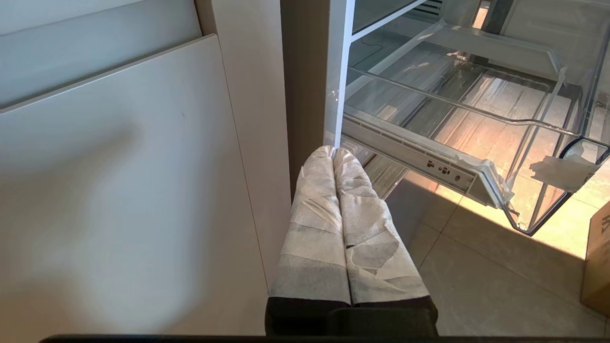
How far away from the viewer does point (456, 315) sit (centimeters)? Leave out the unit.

101.0

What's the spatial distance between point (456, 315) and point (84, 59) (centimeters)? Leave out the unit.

117.1

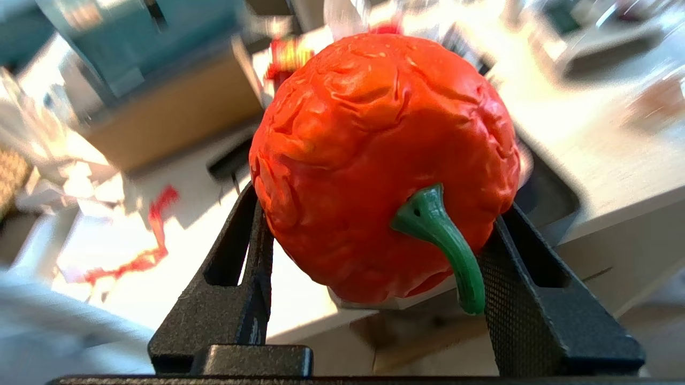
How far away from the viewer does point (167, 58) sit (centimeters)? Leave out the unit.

50.9

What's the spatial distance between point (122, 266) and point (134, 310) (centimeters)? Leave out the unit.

9.1

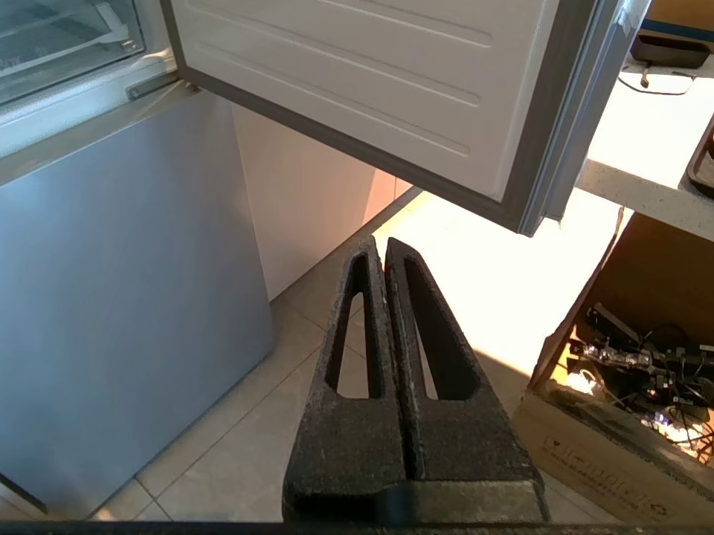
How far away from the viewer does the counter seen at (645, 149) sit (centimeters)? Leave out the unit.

48.7

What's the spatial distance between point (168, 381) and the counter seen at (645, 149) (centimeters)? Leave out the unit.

86.3

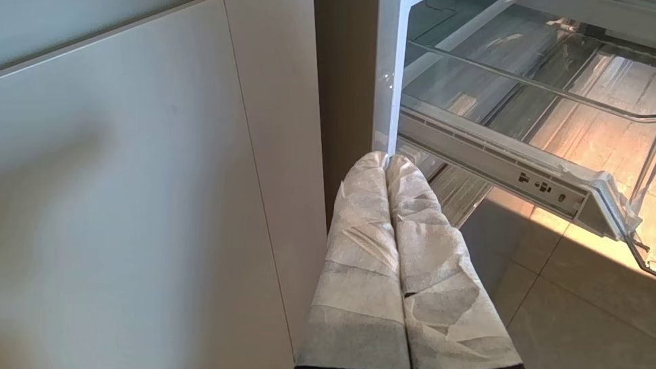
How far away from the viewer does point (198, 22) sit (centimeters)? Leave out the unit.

19.3

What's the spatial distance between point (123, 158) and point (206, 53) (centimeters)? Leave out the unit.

6.0

